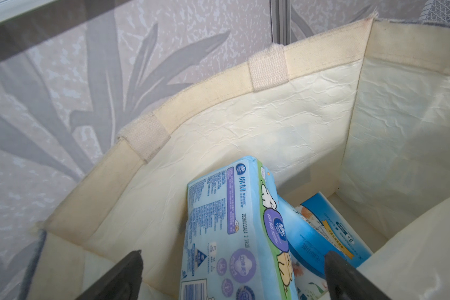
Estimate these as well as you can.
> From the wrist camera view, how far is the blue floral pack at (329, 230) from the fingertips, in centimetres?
Roughly 22.1 cm.
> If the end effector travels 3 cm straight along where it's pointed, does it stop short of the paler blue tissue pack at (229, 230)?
Yes.
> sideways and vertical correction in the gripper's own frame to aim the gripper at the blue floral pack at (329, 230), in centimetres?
Right 13.8 cm / down 11.6 cm.
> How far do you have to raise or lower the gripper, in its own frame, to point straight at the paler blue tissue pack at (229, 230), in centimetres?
Down 3.9 cm.
